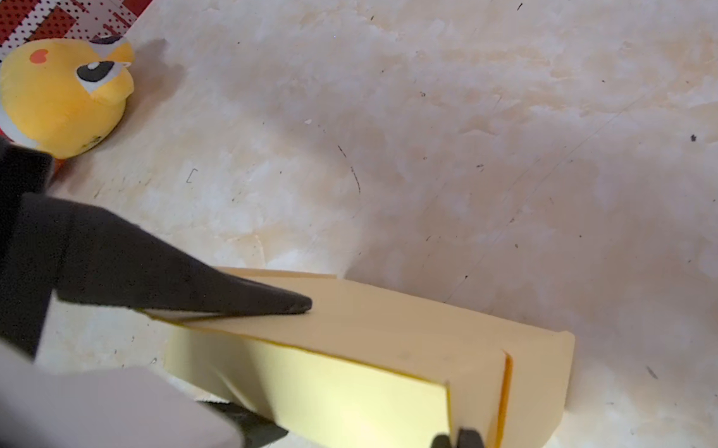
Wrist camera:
Input: Quick one: depth of point (362,191)? Answer in cm.
Output: 31.1 cm
Input: Give the depth of point (470,201) relative to the camera. Answer in cm.
Output: 26.6 cm
Input: So is point (319,129) further from the camera than 89 cm, would you say? True or false?
Output: false
Input: Can you tell how far point (282,162) is from the camera? Answer in cm.
Output: 36.0 cm
Input: Could you estimate how far point (179,122) is from the camera? Answer in cm.
Output: 44.5 cm
Input: How far is point (455,54) from me, looking through this camera? Answer in cm.
Output: 31.5 cm
Input: Give me the range from the camera to point (641,253). Answer in cm.
Output: 20.5 cm
